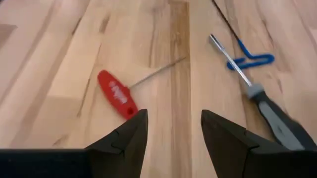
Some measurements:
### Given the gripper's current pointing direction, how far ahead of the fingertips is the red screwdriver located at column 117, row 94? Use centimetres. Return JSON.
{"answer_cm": 7.4}

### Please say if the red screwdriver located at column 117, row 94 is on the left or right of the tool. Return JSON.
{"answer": "left"}

